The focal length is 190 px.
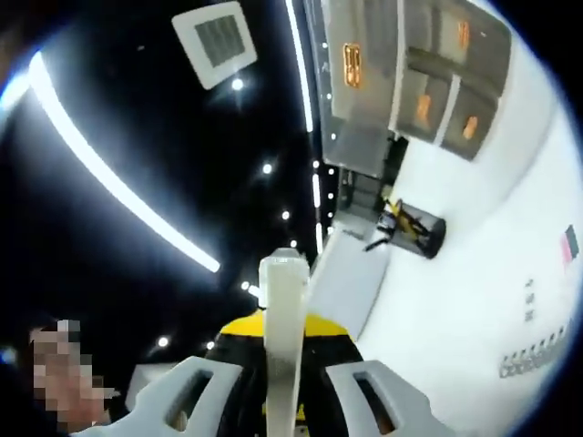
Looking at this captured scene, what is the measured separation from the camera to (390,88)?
0.303ft

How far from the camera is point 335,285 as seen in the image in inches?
24.65

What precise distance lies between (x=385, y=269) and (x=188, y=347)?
401.5 centimetres

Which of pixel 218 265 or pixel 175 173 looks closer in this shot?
pixel 175 173

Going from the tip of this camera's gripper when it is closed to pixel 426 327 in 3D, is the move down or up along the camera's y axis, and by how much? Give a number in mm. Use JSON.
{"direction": "down", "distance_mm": 86}

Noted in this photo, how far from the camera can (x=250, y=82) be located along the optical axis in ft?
7.475

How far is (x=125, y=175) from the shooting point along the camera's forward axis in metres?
1.455

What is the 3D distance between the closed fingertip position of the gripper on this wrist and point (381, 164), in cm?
13.9

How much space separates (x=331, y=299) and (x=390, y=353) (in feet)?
1.161

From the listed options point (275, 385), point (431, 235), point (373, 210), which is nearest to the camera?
point (275, 385)

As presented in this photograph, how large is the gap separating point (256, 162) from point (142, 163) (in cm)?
191.5

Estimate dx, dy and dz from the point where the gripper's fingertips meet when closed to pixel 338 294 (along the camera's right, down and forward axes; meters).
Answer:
(0.168, 0.180, 0.484)

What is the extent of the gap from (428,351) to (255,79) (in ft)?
10.789

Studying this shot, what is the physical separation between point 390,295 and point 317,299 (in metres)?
0.247

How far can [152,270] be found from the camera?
211.4cm

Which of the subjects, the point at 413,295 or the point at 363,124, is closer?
the point at 363,124

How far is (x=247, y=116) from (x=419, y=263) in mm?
2947

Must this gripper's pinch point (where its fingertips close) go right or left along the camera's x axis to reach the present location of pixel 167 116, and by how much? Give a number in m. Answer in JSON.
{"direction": "left", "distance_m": 1.327}

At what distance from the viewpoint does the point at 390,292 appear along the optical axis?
0.464 meters

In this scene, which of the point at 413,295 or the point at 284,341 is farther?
the point at 413,295

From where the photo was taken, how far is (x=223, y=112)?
219.5cm

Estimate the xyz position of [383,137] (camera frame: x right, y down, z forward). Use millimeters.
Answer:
(80, -72, 132)

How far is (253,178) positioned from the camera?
322.3cm

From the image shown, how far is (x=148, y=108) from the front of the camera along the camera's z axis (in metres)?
1.364

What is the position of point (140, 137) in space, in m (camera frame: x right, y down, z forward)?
(-1.518, -0.916, 1.449)

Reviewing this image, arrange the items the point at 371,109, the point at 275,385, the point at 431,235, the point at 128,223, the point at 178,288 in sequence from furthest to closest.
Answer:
the point at 178,288
the point at 128,223
the point at 431,235
the point at 371,109
the point at 275,385

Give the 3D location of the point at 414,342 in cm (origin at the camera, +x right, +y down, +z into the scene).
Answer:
(18.8, 17.2, 19.7)
